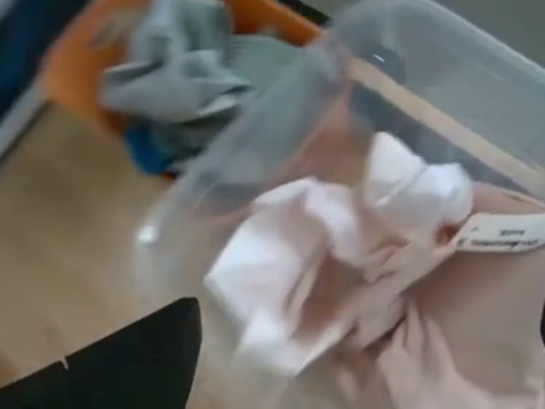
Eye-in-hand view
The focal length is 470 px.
fingertip line-up move for the orange bin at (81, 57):
Left 203 millimetres, up 56 millimetres.
remaining TCP advance to the orange bin:
282 millimetres.
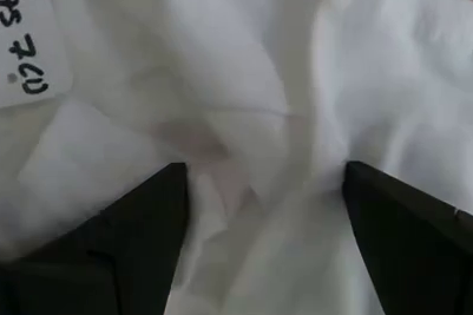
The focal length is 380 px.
fingertip line-up move for the white cloth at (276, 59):
Right 1 millimetre, up 33 millimetres.
remaining TCP advance to the white cloth:
7 millimetres.
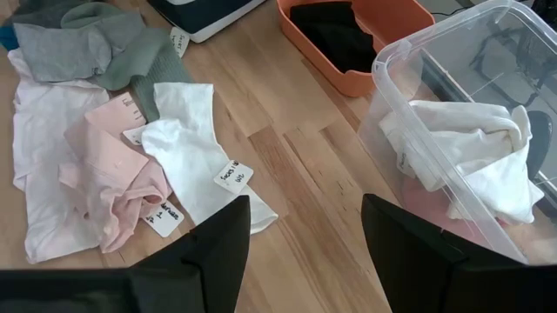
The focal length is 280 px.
fingertip line-up move for the orange bin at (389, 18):
Right 145 millimetres, up 103 millimetres.
remaining TCP advance to the small black cloth at (324, 20):
354 millimetres.
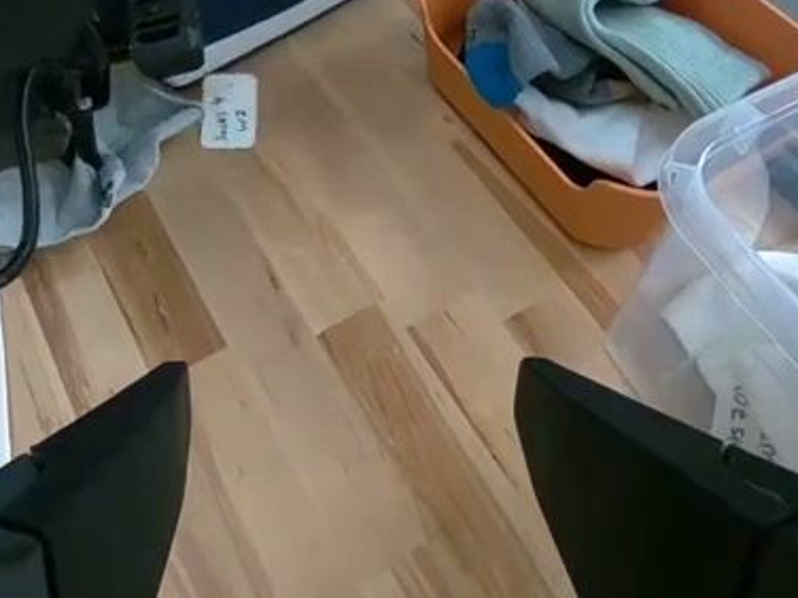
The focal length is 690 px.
remaining TCP advance to the orange bin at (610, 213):
242 millimetres.
